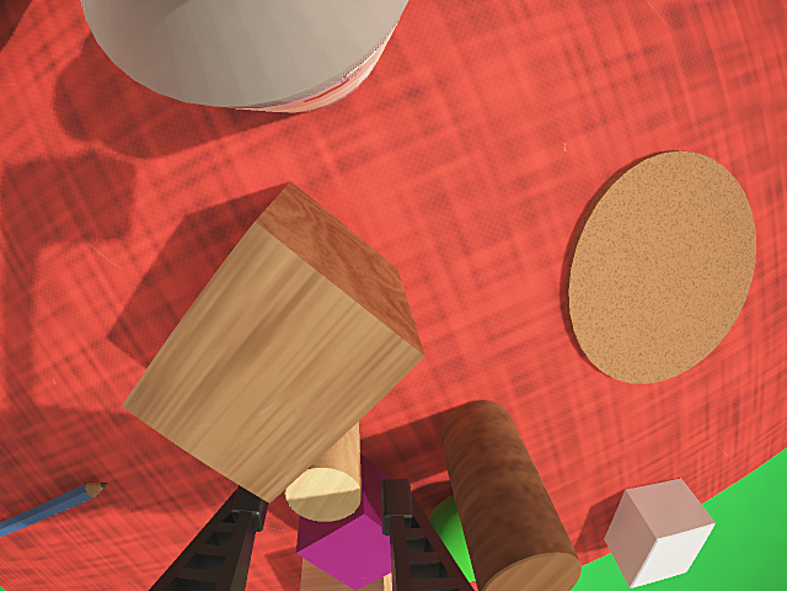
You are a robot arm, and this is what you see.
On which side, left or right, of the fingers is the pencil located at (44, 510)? Left
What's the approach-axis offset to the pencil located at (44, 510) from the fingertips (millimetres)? Approximately 37 mm
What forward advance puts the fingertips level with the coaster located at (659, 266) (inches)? Approximately 2.0 in
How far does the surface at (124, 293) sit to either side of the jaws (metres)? Left 0.076 m
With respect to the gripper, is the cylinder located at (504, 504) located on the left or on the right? Right
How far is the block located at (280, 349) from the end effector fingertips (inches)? Approximately 2.1 in
